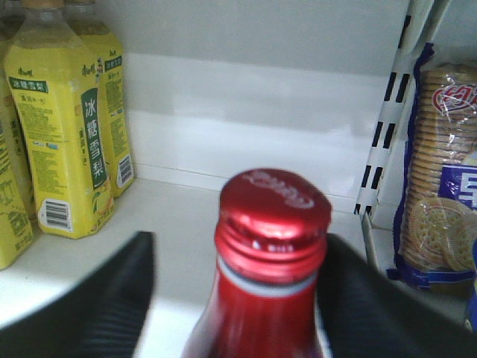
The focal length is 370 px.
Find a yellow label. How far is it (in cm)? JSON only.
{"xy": [52, 81], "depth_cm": 27.8}
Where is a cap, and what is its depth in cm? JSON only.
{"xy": [276, 216], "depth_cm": 7.9}
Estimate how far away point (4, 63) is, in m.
0.280
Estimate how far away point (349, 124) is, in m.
0.373
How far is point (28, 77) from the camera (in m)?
0.278
